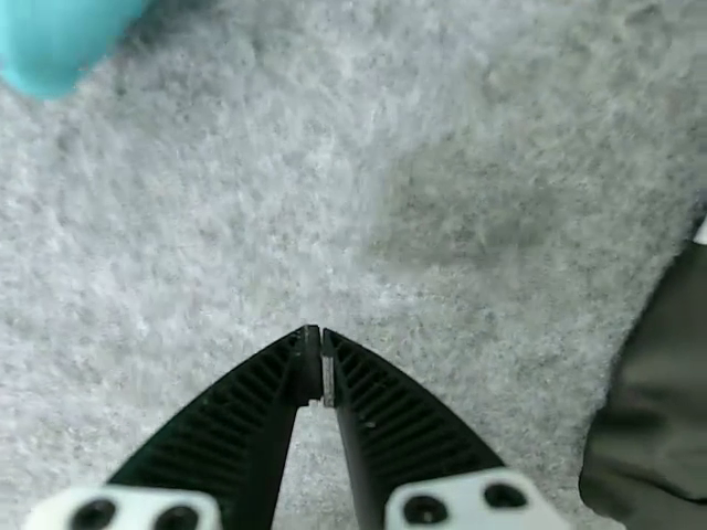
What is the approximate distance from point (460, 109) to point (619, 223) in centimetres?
5.7

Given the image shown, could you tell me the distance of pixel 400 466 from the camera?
8.2cm

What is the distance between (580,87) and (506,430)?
118mm

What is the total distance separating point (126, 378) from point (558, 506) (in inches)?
6.74

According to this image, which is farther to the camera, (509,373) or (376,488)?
(509,373)

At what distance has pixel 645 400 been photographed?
0.15 metres

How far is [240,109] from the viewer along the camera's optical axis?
129mm

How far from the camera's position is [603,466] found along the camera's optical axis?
15.4cm

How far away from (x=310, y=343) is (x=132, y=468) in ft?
0.17

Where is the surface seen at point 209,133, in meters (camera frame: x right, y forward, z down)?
(-0.034, 0.132, -0.033)

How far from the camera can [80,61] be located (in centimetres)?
9.4

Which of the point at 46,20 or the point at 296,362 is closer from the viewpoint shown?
the point at 46,20

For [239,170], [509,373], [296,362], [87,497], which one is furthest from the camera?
[509,373]

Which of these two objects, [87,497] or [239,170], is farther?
[239,170]

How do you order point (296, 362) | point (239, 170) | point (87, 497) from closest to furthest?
point (87, 497)
point (296, 362)
point (239, 170)

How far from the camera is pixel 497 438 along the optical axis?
0.18 meters

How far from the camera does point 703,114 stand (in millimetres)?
127

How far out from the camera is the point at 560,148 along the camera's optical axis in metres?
0.13

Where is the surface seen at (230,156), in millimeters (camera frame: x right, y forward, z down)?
(-30, 135, -28)

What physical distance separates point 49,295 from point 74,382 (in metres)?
0.04

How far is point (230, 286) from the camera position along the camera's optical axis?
0.15 metres

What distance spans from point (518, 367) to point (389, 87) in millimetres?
100

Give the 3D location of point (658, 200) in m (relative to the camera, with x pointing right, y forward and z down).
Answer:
(0.087, 0.138, -0.016)
